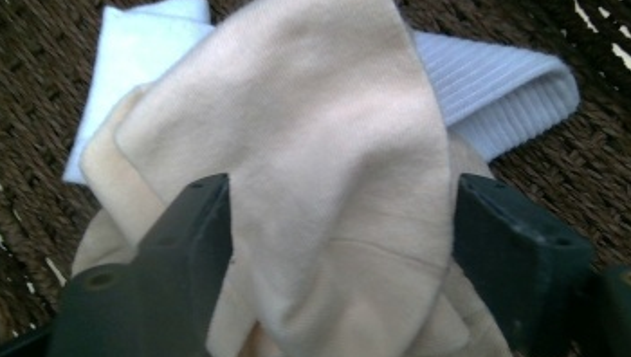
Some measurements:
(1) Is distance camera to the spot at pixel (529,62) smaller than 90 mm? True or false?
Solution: false
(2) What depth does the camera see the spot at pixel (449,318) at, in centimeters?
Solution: 12.3 cm
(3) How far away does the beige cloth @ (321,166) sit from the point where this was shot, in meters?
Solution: 0.103 m
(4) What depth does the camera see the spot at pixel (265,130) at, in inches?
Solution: 4.1 in
